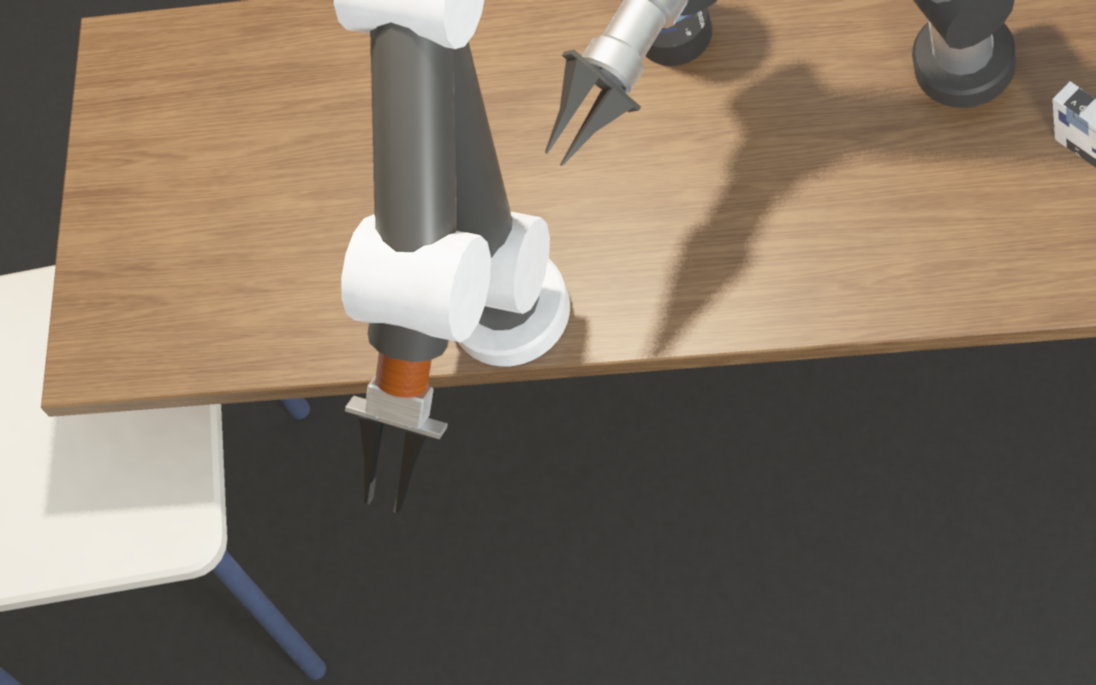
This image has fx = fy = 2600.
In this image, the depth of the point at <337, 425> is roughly 3.6 m.
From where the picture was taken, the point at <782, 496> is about 3.4 m away.
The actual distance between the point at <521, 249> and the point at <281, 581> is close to 1.0 m.
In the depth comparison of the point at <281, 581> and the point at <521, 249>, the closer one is the point at <521, 249>.
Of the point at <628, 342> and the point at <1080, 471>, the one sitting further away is the point at <1080, 471>.
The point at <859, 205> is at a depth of 2.8 m.
